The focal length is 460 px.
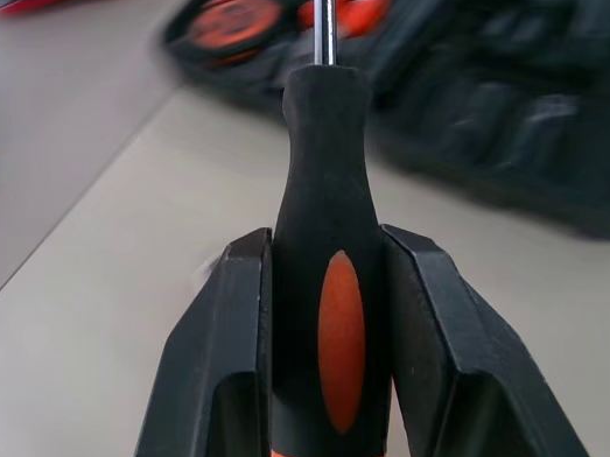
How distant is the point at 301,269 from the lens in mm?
82

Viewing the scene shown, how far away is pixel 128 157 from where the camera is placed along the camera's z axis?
282mm

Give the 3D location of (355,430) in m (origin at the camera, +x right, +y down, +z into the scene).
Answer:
(0.008, 0.034, 0.079)

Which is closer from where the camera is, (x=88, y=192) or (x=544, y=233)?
(x=544, y=233)

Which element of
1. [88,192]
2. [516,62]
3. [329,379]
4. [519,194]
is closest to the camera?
[329,379]

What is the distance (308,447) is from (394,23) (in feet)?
0.740

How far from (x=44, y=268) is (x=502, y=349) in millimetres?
257

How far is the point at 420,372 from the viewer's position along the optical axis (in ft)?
0.222

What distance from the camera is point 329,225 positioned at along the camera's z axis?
0.084 meters

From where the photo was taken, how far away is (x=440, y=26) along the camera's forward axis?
0.242 metres

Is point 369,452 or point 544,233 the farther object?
point 544,233

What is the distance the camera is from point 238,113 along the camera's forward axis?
282 millimetres

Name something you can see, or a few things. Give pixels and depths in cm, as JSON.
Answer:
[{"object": "screwdriver", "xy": [324, 276], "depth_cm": 8.1}]

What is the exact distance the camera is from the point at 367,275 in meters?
0.083

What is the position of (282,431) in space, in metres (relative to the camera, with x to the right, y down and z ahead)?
(-0.004, 0.035, 0.080)

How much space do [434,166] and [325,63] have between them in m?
0.119

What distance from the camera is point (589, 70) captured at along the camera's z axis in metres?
0.221

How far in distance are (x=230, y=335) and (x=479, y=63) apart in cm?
22.3
